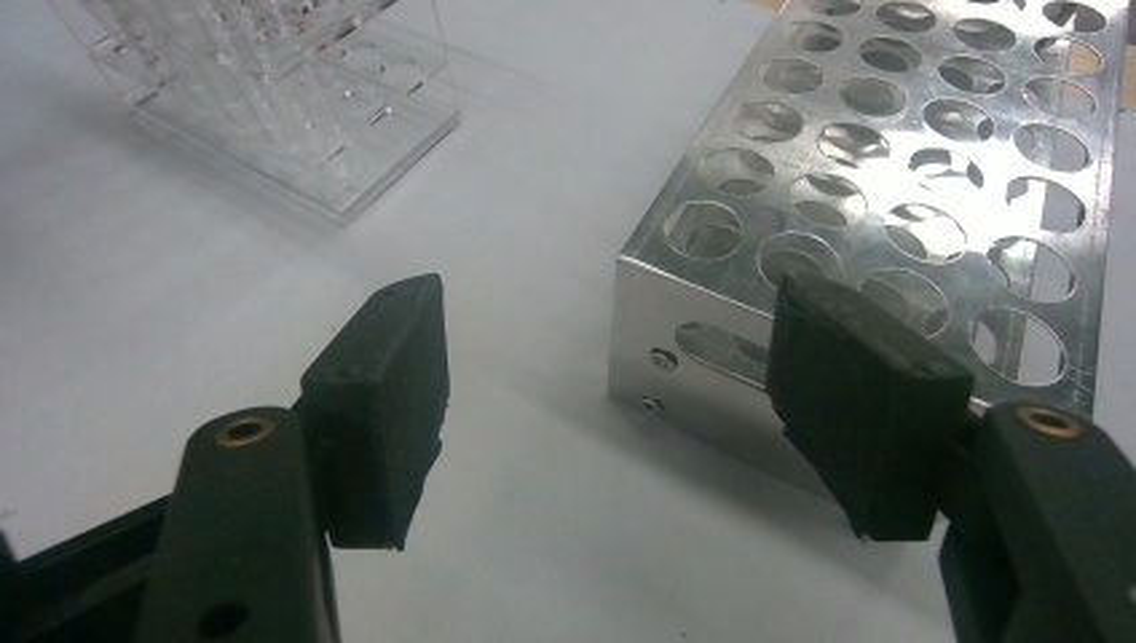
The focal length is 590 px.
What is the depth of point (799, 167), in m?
0.15
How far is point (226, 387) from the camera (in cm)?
20.6
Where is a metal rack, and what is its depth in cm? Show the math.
Location: (914, 202)
Edge pixels: (635, 230), (1105, 271)
Size in the image = √((1105 − 635)² + (271 − 230)²) = 472 px
Real size ≈ 10.7 cm
Distance = focal length × real size ÷ size in the image = 590 × 10.7 ÷ 472 = 13.4 cm
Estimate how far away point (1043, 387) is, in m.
0.12
